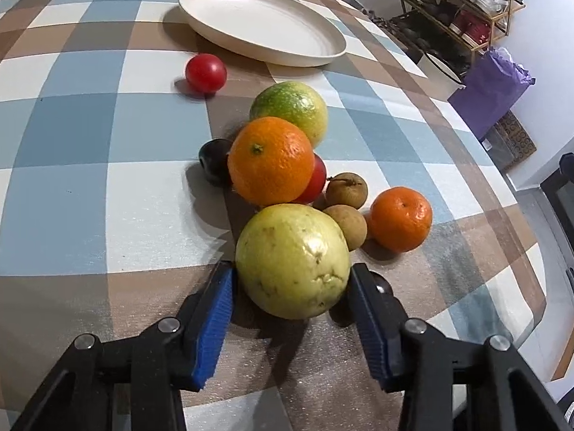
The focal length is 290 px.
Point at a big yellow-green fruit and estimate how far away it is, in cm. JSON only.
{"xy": [293, 259], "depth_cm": 10.4}
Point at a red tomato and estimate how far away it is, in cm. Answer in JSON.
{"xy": [206, 73], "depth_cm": 18.6}
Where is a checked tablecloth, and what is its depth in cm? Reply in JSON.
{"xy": [61, 190], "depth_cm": 12.1}
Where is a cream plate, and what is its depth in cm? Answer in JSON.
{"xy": [262, 23], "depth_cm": 31.0}
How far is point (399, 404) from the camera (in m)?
0.122
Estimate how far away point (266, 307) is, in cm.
11.0
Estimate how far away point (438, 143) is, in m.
0.309
